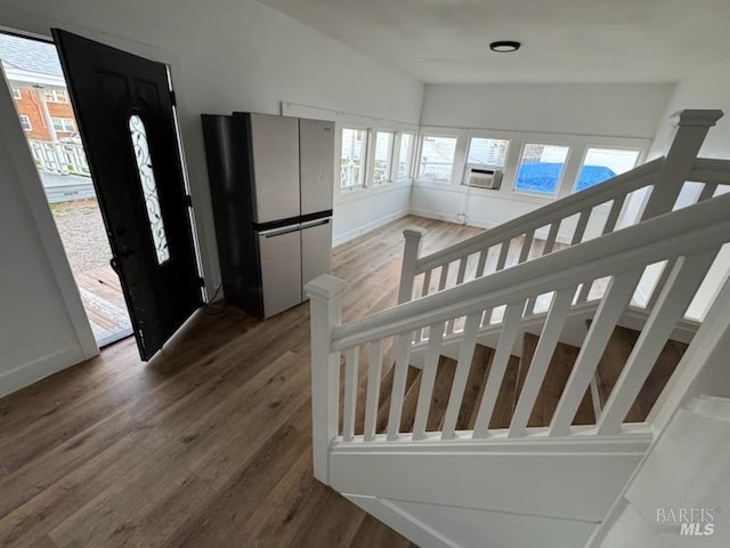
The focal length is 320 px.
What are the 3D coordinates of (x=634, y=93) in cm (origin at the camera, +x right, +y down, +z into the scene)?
(393, -264, 462)

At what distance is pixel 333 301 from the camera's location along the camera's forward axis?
1106mm

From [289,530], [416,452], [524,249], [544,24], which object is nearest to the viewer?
[416,452]

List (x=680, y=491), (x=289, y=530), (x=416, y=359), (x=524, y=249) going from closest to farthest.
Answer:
(x=680, y=491) < (x=289, y=530) < (x=524, y=249) < (x=416, y=359)

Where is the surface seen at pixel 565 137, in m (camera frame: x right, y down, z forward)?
(3.29, -2.24, 5.21)

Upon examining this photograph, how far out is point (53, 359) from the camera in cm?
205

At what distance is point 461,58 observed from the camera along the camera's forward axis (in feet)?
12.7

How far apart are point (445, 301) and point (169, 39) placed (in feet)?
8.81

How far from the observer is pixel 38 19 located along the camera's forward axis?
1.64m

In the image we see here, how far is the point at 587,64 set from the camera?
370 cm

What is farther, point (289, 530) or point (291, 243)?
point (291, 243)

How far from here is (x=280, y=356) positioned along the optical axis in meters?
2.42

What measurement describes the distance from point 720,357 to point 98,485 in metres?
2.30

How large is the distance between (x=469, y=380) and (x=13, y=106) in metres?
2.78

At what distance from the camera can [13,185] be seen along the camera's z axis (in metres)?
1.69

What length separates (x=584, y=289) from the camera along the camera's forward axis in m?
1.66

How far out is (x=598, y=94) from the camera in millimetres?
4832

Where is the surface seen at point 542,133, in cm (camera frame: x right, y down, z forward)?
(300, -238, 535)

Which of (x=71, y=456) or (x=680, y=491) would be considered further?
(x=71, y=456)

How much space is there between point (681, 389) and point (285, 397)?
6.23ft

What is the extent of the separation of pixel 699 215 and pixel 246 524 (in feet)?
6.10

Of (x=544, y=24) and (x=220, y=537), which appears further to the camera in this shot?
(x=544, y=24)

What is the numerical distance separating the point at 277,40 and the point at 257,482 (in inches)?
139
